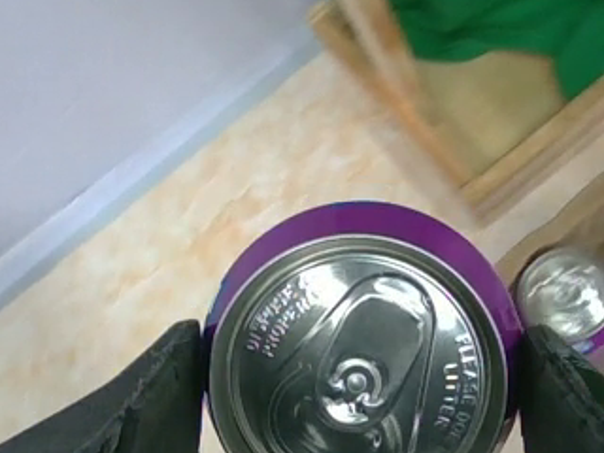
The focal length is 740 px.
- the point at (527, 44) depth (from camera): 58.1 cm
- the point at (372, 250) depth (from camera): 13.3 cm
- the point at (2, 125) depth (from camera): 60.9 cm
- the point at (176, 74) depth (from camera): 66.1 cm
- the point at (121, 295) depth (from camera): 66.4 cm
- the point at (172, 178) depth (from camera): 69.0 cm
